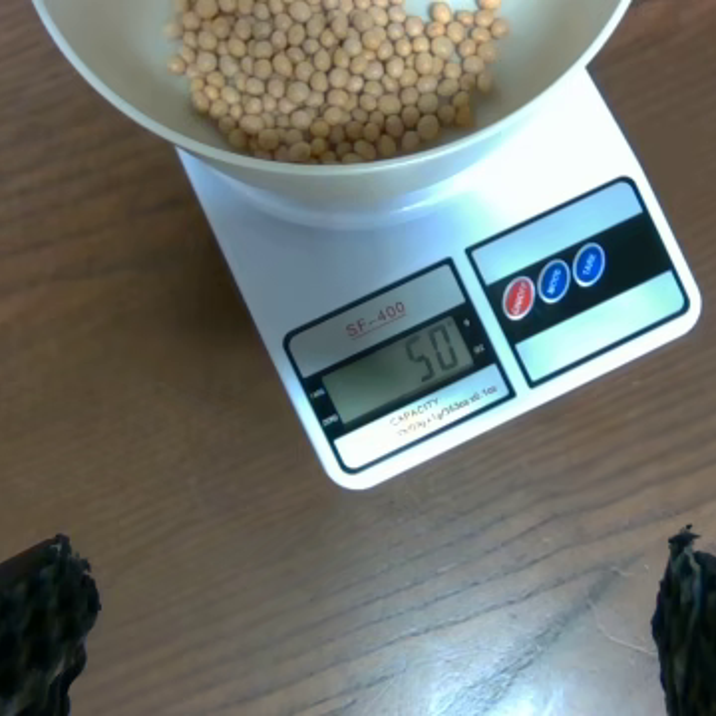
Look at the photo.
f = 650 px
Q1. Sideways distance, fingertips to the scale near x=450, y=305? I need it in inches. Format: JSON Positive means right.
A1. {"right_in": 1.0}

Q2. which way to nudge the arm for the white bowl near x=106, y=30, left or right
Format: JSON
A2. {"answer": "left"}

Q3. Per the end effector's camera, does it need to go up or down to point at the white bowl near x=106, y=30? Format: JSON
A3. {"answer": "up"}

